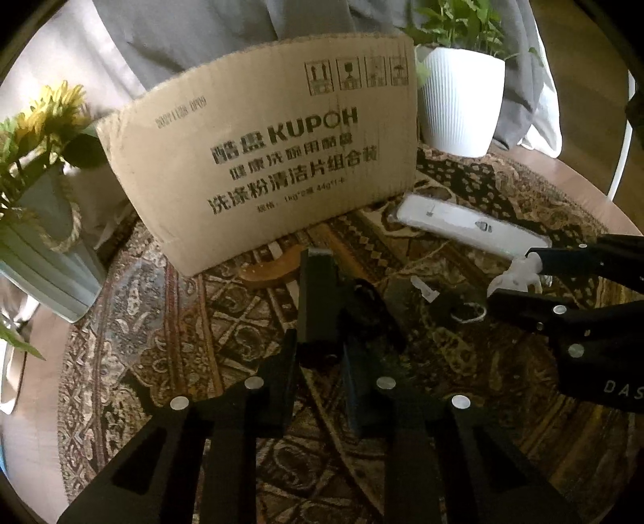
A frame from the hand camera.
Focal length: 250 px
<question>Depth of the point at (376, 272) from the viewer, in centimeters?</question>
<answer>16.7 centimeters</answer>
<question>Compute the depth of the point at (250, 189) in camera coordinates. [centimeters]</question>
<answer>16.0 centimeters</answer>
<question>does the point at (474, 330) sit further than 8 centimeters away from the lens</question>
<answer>yep</answer>
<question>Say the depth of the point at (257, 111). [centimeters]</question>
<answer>12.3 centimeters</answer>
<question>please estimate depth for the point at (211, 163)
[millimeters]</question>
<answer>136 millimeters</answer>
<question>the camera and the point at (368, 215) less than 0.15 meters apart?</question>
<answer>nope</answer>
